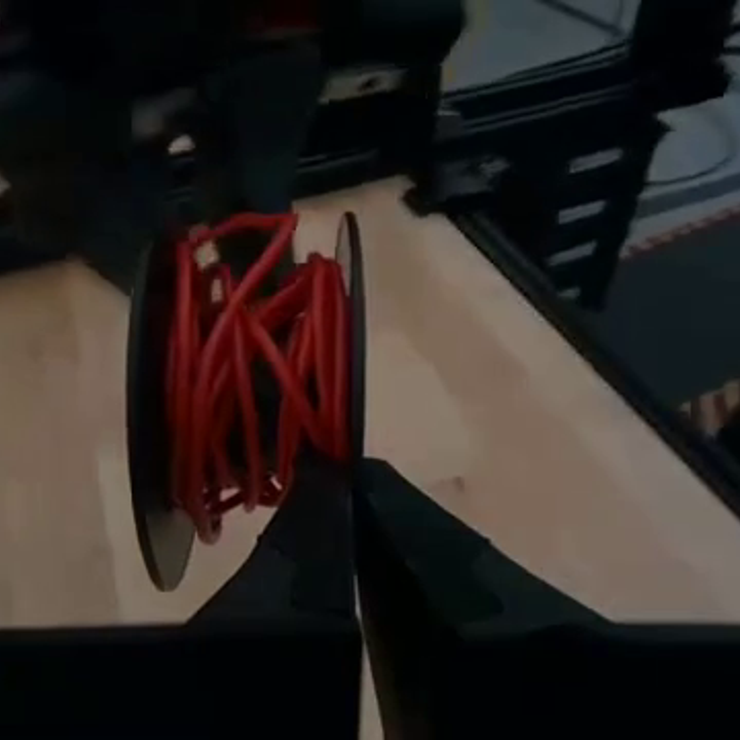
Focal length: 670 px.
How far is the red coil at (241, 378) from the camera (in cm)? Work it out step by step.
Physical size ≈ 3.2 cm
Opposite edges: (167, 378), (348, 378)
Size in pixels = 348 - 167 = 181 px
Distance from the camera = focal length * physical size / size in pixels = 670 * 3.2 / 181 = 11.8 cm
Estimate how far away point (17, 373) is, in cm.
36.9
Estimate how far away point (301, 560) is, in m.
0.071
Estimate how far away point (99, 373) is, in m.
0.364
